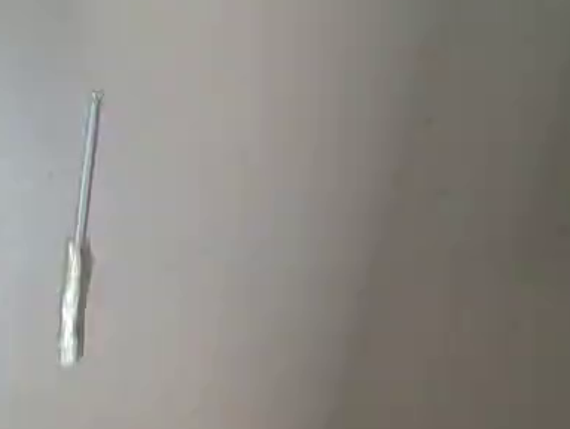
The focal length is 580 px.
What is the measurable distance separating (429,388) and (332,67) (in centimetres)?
23.5

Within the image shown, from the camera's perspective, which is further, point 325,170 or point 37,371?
point 37,371

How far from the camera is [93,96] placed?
39.2 cm

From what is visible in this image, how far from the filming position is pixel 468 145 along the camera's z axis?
1.272 ft

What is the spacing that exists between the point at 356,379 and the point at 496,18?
0.259 m

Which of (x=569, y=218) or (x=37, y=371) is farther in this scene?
(x=37, y=371)

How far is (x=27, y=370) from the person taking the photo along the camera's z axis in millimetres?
421

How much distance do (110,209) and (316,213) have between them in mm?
143

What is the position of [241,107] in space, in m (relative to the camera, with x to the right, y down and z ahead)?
(-0.029, -0.070, 0.390)

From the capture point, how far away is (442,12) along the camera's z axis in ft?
1.238

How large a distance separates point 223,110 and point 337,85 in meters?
0.076

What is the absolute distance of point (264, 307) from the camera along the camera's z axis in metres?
0.408

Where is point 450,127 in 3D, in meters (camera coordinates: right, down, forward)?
(0.108, -0.056, 0.386)

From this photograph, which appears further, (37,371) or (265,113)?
(37,371)

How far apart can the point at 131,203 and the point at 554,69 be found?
11.51 inches

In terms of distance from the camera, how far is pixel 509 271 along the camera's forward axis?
39.8 centimetres

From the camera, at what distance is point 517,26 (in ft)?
1.236

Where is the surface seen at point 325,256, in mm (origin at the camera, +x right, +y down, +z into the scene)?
(28, 30, 401)

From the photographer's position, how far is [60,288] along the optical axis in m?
0.411

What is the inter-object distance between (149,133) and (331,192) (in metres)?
0.129

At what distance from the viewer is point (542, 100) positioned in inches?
15.04
